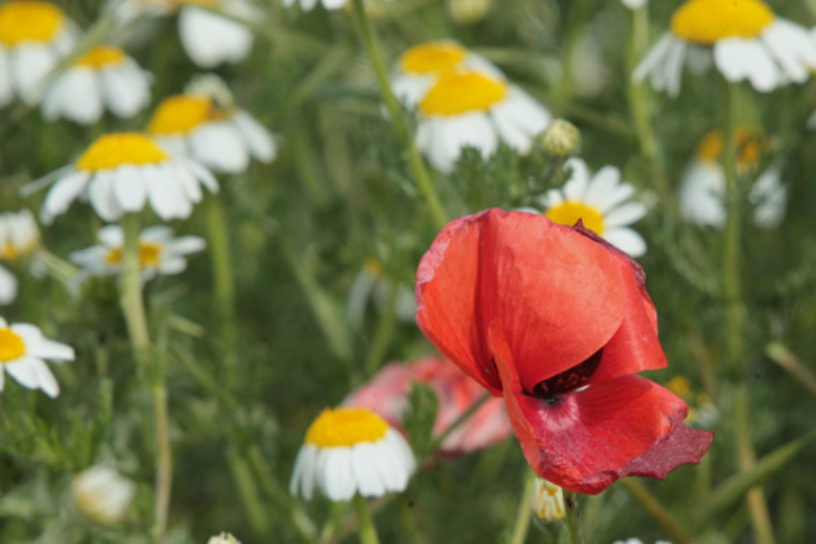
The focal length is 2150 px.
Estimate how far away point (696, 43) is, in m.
0.469
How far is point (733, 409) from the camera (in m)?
0.487
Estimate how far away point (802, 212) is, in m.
0.563
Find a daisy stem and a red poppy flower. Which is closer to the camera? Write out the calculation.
Daisy stem: at (155, 397), depth ≈ 43.5 cm
Red poppy flower: at (558, 347), depth ≈ 33.5 cm
Comparison: 33.5 < 43.5
Closer: red poppy flower
